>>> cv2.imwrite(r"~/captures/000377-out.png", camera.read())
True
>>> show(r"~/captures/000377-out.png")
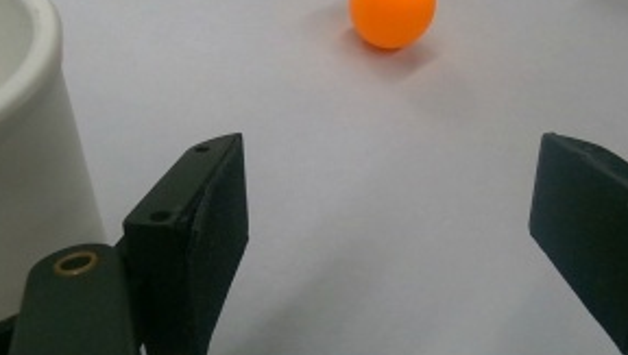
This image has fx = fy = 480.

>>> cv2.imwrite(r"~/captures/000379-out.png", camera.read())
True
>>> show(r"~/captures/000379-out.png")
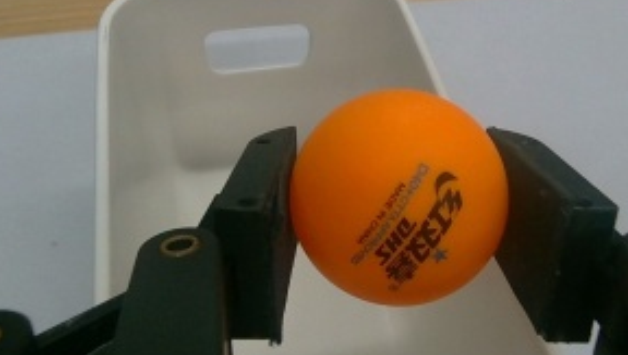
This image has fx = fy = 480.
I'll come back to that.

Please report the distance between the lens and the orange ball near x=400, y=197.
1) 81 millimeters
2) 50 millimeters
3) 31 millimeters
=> 1) 81 millimeters
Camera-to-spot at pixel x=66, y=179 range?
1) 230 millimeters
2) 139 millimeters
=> 1) 230 millimeters
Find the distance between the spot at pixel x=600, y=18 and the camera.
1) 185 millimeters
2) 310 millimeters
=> 2) 310 millimeters
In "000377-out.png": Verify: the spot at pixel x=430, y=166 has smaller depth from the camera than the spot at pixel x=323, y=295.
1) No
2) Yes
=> 1) No
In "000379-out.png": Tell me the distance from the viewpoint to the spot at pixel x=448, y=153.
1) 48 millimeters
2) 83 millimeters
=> 2) 83 millimeters
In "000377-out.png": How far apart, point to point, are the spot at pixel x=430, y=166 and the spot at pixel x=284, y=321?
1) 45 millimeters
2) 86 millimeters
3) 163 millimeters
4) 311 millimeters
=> 2) 86 millimeters
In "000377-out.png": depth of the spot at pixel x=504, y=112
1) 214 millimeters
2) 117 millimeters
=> 1) 214 millimeters
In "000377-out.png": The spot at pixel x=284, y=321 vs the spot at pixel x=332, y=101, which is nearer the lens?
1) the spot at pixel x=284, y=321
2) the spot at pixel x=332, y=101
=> 1) the spot at pixel x=284, y=321
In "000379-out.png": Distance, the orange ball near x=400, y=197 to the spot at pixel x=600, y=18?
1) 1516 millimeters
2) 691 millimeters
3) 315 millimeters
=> 3) 315 millimeters
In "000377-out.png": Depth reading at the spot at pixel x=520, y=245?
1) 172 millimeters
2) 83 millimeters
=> 1) 172 millimeters
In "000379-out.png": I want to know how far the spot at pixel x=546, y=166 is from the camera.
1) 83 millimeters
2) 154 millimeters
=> 1) 83 millimeters
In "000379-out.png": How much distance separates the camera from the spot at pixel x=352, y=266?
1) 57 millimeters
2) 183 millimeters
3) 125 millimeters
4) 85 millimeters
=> 4) 85 millimeters
